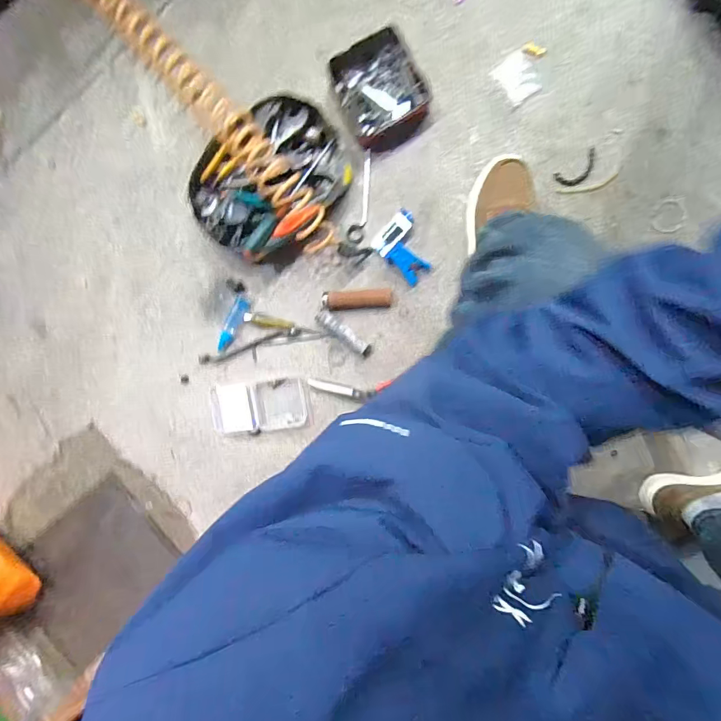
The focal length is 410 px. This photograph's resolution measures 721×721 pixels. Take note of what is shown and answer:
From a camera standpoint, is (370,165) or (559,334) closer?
(559,334)

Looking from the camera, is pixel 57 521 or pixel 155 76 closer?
pixel 155 76

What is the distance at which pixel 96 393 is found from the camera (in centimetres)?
90.8

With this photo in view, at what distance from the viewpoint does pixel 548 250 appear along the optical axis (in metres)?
0.319

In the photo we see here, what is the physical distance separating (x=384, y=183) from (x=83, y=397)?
79.4cm

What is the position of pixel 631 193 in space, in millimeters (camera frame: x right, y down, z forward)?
(507, -312, 767)

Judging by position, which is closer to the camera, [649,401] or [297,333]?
[649,401]

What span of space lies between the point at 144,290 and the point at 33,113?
404 mm

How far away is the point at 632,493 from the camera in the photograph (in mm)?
823

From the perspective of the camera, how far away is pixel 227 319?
84.8 centimetres

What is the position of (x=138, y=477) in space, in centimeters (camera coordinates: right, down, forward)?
(-50.7, 26.7, 93.7)

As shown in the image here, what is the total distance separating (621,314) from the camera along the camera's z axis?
226 mm

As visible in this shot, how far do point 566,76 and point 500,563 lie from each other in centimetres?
87.6

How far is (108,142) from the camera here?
0.833 metres

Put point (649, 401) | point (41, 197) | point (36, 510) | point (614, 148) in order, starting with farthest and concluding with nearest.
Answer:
point (36, 510)
point (41, 197)
point (614, 148)
point (649, 401)

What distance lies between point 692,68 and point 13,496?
1.642 m

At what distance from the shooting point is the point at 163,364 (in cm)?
88.6

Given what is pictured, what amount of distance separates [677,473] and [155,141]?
1.231 m

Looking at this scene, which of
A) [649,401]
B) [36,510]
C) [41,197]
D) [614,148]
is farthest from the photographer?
[36,510]

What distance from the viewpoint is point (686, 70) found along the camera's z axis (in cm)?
74.2

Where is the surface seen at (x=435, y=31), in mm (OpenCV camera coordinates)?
(134, -587, 732)

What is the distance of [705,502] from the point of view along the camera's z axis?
2.287ft

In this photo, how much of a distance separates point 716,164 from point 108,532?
58.16 inches
